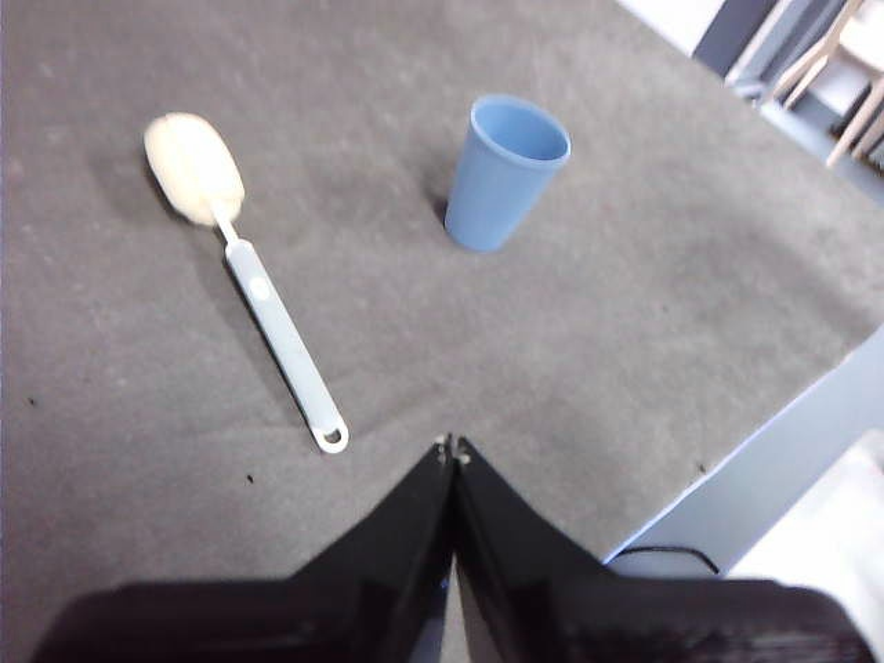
> If the wrist camera rolled 180 degrees about its lens axis, on which side of the cup would the handle appear, right or left?
right
> To separate the handle from the cup by inserting the gripper between them, on which side of the handle does it enter in the image, right or left?
right
> If pixel rows were numbered from the bottom of the photo upward, which of the handle or the cup would sit on a higher-numbered row?
the cup
> Sweeping upward from the bottom border of the picture, would the handle be reached after the cup?
no
